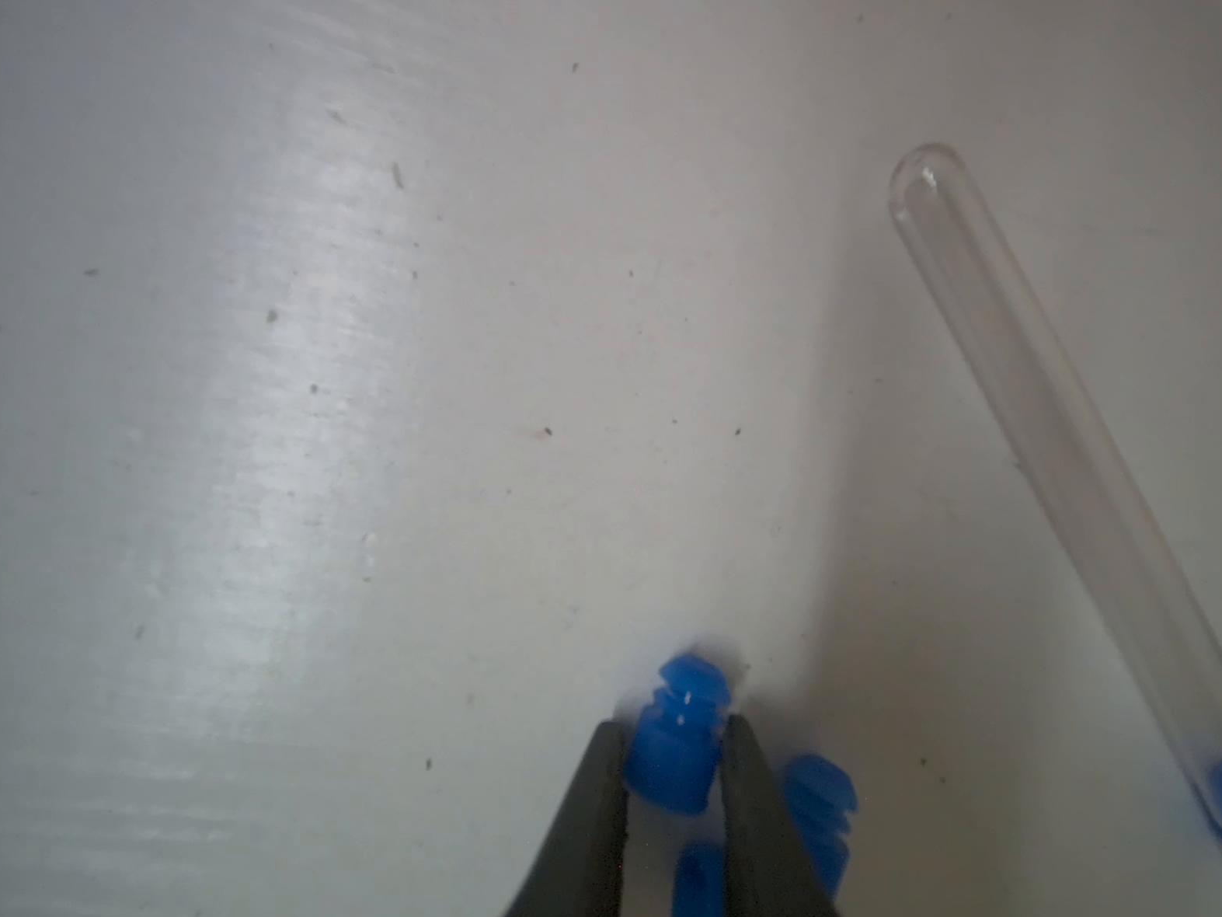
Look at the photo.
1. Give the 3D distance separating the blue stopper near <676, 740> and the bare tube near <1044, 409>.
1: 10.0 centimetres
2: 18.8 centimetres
1
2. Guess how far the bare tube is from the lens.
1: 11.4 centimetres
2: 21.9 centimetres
1
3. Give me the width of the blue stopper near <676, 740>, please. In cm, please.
1.5 centimetres
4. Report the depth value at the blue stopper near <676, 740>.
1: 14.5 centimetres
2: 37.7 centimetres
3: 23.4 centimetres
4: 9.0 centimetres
4
